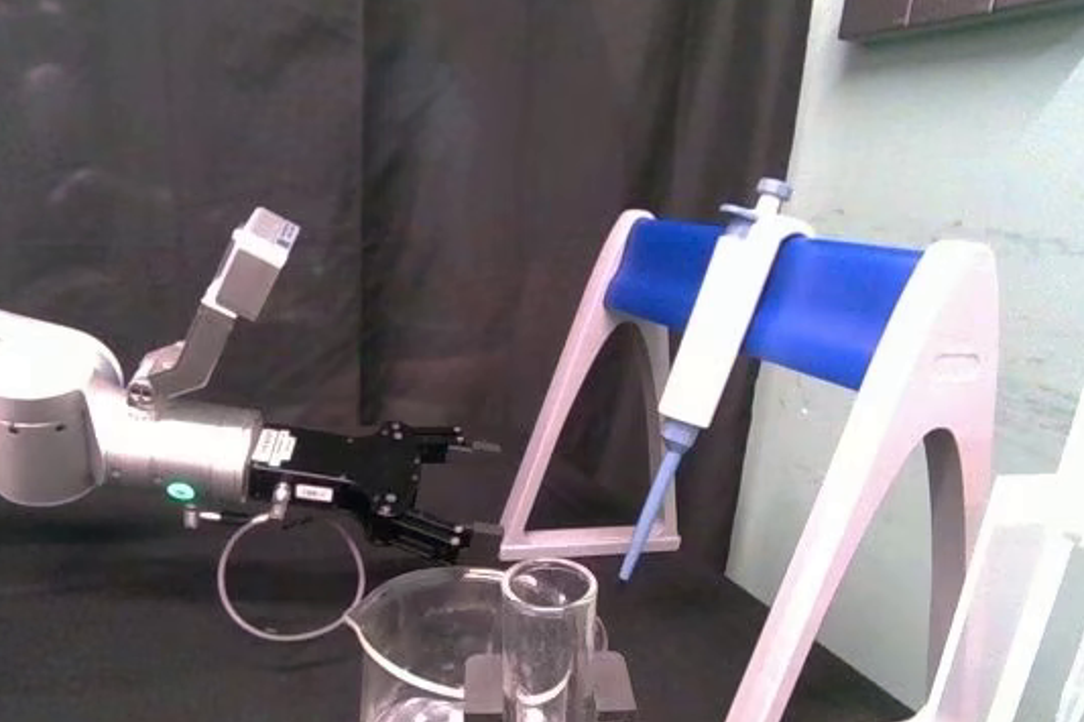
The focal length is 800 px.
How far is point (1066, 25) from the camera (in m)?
0.671
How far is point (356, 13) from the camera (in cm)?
78.5
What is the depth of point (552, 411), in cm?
61.6
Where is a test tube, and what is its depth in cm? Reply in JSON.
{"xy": [537, 694], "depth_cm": 14.0}
